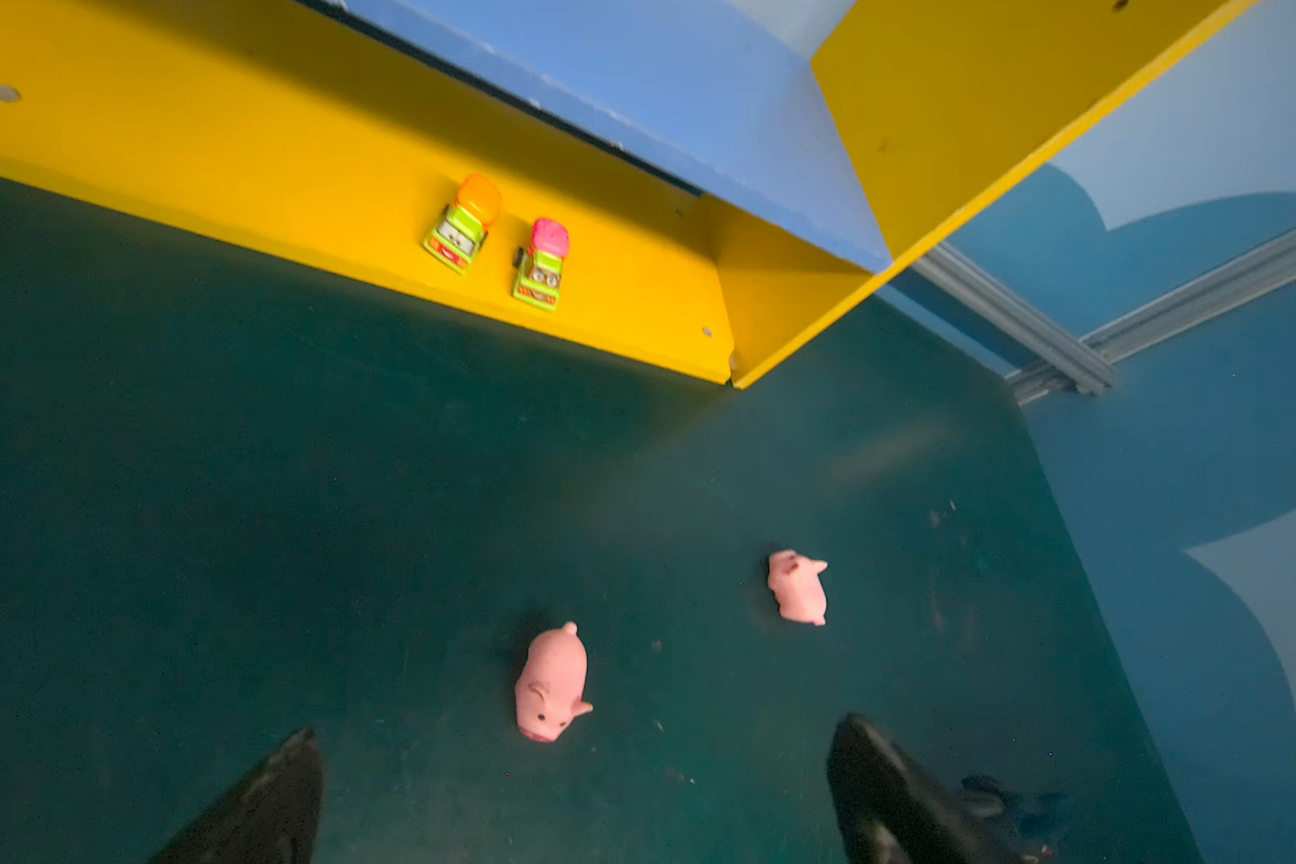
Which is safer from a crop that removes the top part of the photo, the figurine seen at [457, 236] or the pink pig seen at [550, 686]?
the pink pig
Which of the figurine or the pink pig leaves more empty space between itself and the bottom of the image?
the figurine
